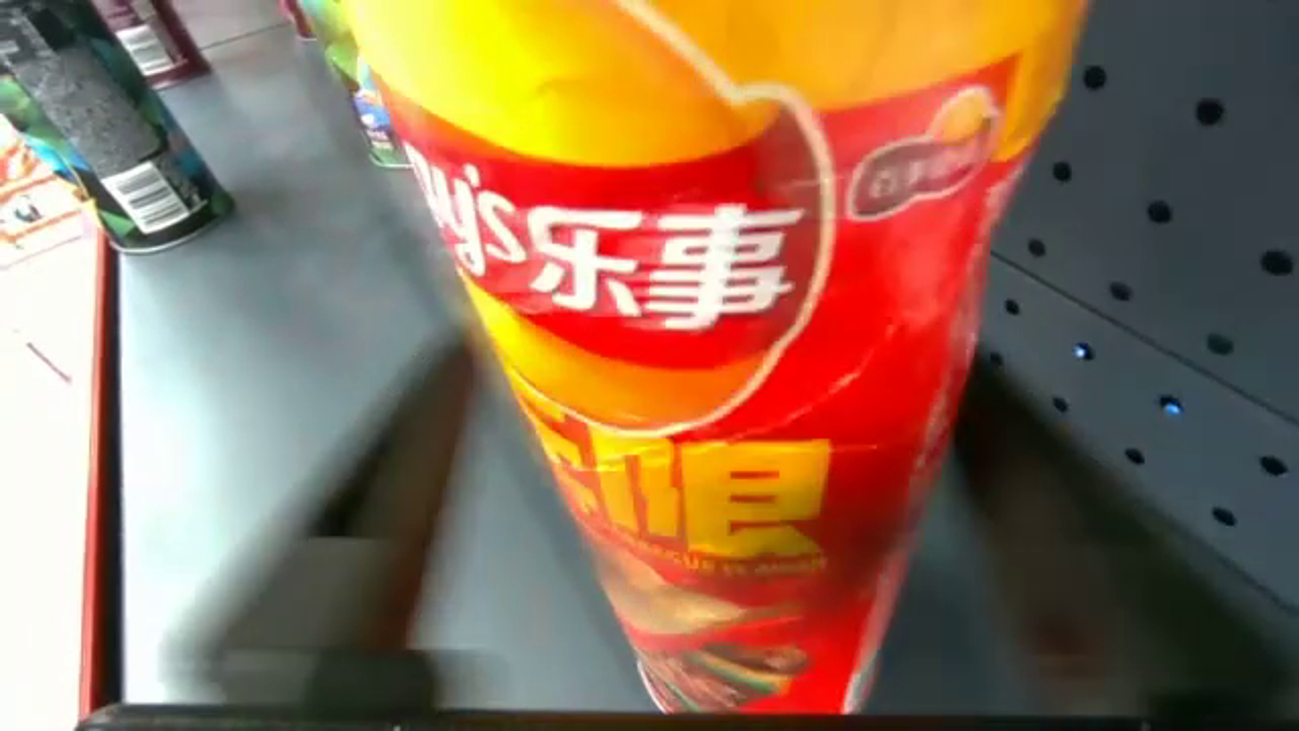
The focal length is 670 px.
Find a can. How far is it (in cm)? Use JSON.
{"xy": [84, 108], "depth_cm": 32.3}
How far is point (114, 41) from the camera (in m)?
0.335
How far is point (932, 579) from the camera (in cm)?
19.6
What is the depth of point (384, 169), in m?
0.407
